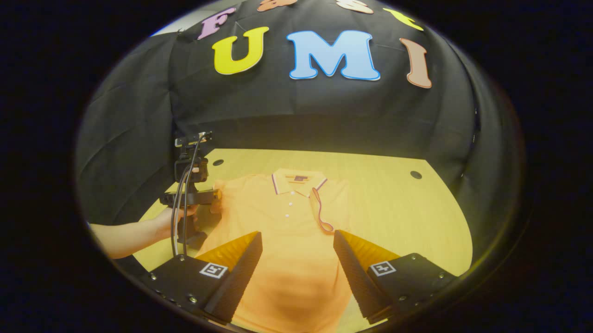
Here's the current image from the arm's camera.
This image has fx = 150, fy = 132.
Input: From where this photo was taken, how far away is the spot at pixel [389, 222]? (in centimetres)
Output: 29.5 cm
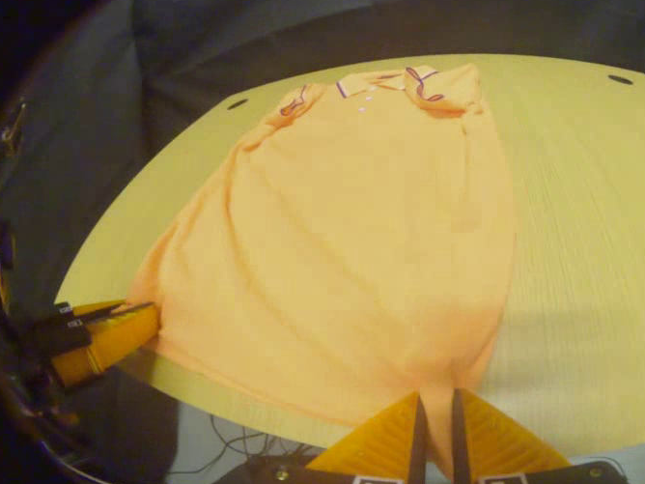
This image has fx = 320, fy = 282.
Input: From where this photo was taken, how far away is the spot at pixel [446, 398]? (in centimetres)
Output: 12.1 cm
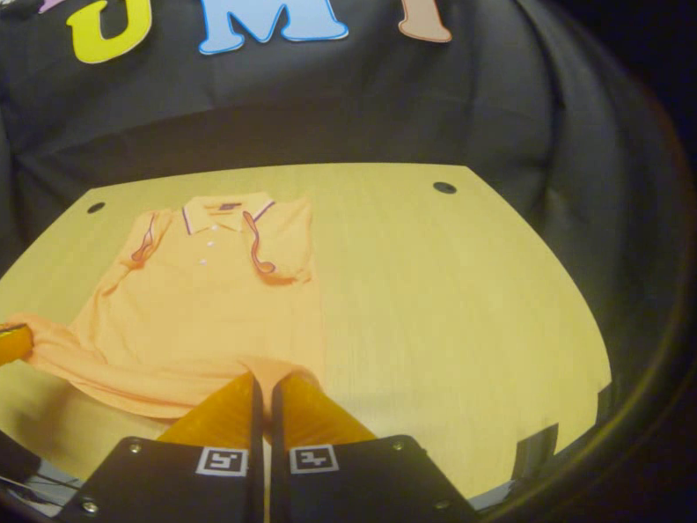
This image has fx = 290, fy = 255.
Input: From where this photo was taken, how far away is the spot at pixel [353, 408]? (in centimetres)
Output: 23.7 cm
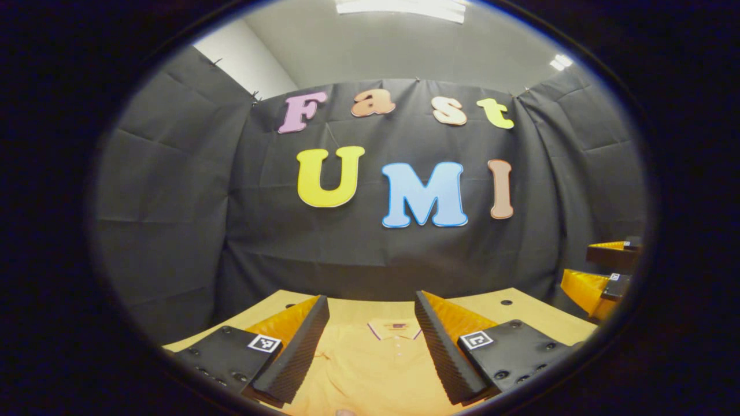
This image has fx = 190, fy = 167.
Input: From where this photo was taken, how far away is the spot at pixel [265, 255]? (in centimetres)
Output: 88.4 cm
